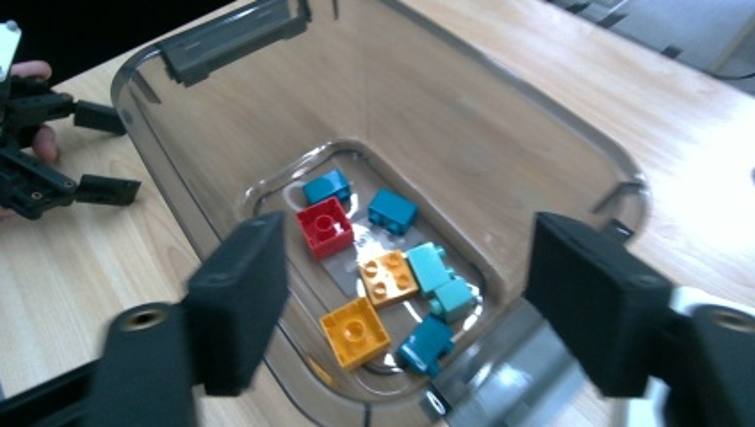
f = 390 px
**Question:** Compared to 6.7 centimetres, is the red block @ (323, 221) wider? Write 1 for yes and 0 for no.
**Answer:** 0

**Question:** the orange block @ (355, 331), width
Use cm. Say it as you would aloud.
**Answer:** three centimetres

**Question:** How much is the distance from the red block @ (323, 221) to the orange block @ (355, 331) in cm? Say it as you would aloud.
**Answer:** eight centimetres

